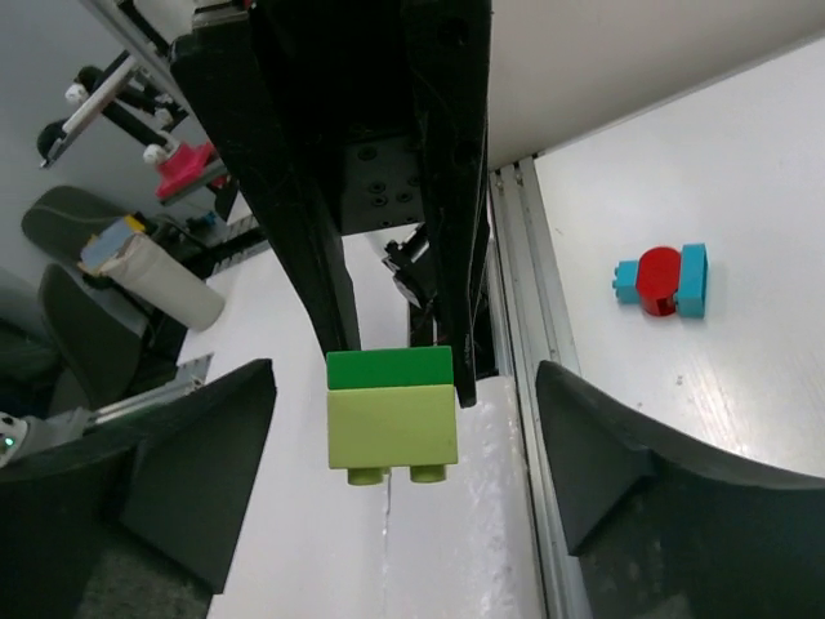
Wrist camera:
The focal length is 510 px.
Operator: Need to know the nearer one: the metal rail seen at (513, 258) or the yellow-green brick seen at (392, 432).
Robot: The yellow-green brick is closer to the camera.
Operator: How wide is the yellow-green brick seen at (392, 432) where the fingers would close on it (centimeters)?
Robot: Roughly 2 cm.
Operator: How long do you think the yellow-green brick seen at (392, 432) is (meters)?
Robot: I'd say 0.03 m.
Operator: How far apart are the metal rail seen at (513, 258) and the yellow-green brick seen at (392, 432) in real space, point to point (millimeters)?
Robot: 535 mm
